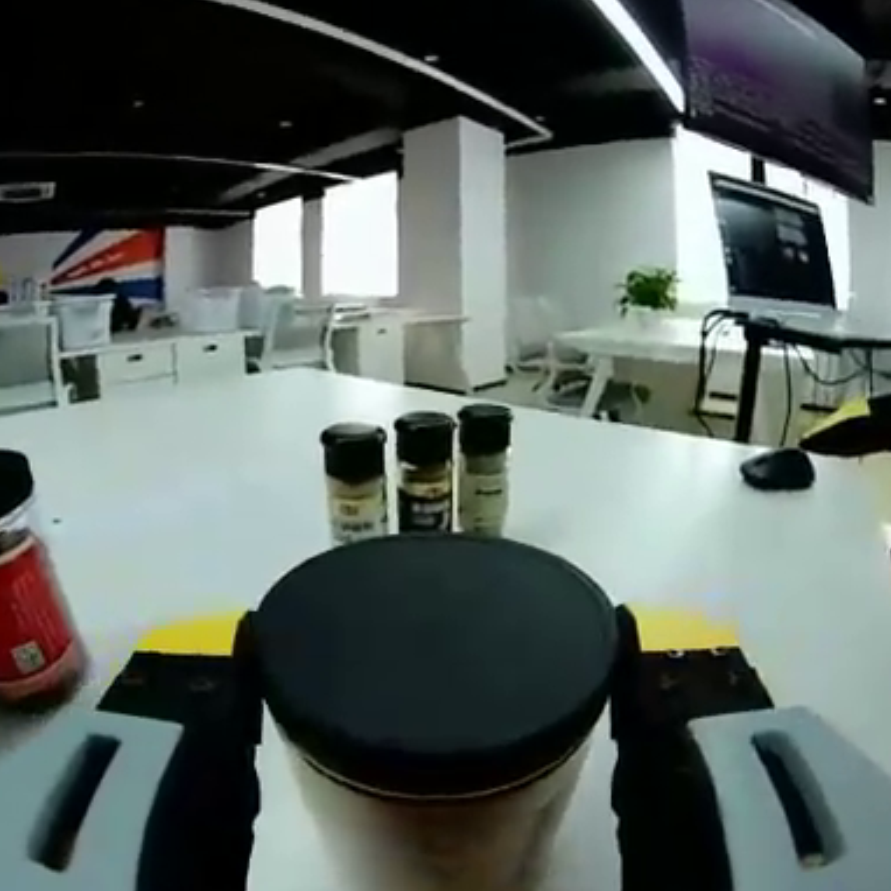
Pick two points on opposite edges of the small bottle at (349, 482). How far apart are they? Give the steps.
True span ≈ 3.5 cm
Opposite edges: (326, 483), (384, 481)
Span in the image = √((384 − 326)² + (483 − 481)²) = 58 px
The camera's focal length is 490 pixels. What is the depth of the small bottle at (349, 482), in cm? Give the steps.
Distance from the camera = focal length × true span / span in the image = 490 × 3.5 / 58 = 29.6 cm
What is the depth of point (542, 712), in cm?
7.3
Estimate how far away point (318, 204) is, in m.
5.635
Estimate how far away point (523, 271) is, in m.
5.205
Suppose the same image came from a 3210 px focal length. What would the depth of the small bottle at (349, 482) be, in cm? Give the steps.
Distance from the camera = focal length × true span / span in the image = 3210 × 3.5 / 58 = 193.7 cm
